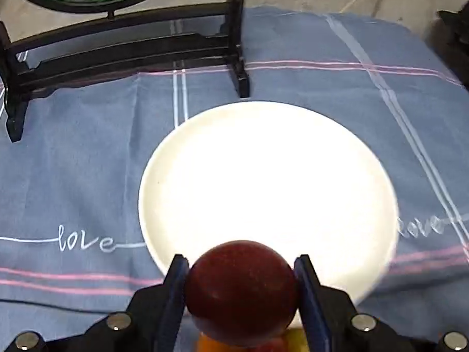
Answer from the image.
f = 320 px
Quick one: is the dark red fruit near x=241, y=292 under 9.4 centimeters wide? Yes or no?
yes
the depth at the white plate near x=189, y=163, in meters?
Maybe 0.336 meters.
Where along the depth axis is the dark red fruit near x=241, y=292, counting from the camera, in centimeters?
Somewhere near 9.6 centimeters.
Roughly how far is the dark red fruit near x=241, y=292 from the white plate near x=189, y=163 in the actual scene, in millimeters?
Roughly 251 millimeters.
